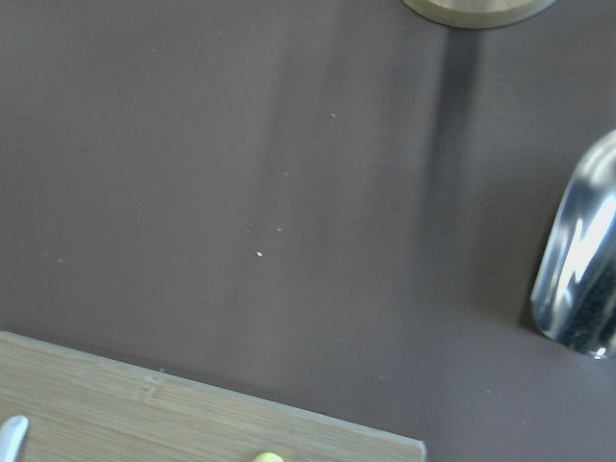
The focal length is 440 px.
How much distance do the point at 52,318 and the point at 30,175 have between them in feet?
0.41

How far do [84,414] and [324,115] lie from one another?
28.0 cm

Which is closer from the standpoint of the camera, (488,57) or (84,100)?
(488,57)

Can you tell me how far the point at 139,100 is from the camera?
376mm

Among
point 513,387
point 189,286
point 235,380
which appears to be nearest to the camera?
point 513,387

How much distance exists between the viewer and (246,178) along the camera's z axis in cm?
34.4

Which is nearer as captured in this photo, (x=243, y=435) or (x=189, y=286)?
(x=243, y=435)

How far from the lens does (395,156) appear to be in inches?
12.81

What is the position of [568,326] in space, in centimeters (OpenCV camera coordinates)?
(15.7, 5.9, 27.0)

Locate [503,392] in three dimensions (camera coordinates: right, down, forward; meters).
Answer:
(0.124, 0.104, 0.283)

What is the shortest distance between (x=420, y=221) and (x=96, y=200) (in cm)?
25.9

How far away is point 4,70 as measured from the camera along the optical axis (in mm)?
410

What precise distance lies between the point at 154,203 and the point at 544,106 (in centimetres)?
29.9

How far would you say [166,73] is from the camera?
1.233 feet

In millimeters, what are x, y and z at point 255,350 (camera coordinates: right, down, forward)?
(-38, 87, 318)

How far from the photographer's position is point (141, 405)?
1.013 feet

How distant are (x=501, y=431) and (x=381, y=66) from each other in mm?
267

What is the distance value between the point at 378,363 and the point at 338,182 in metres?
0.13

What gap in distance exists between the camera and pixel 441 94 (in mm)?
328

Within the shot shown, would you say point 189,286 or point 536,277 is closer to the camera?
point 536,277

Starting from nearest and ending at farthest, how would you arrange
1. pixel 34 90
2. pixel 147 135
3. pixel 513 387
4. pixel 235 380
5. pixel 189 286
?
pixel 513 387 < pixel 235 380 < pixel 189 286 < pixel 147 135 < pixel 34 90

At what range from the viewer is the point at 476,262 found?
0.30 metres

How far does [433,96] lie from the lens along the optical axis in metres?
0.33
